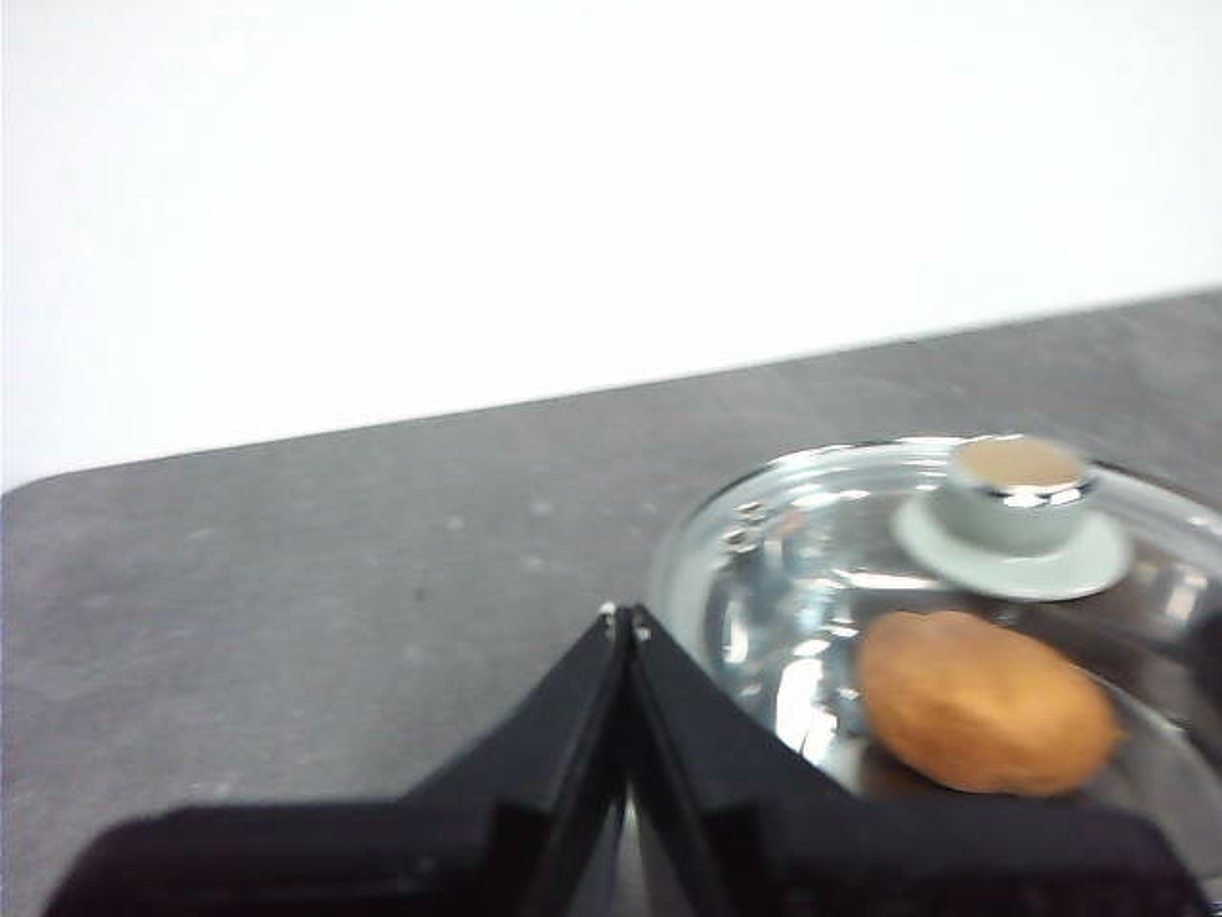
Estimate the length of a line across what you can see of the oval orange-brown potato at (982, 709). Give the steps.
Actual span ≈ 6.4 cm
Endpoints: (953, 785), (1013, 630)
Span in pixels = sqrt((1013 - 953)^2 + (785 - 630)^2) = 166 px
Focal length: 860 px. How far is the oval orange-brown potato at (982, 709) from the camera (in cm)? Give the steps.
Depth = focal length * actual span / span in pixels = 860 * 6.4 / 166 = 33.2 cm
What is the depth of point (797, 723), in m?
0.38
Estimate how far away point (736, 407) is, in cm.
78.4
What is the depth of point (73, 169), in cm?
65.3
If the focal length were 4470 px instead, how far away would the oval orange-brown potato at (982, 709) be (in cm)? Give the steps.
Depth = focal length * actual span / span in pixels = 4470 * 6.4 / 166 = 172.3 cm
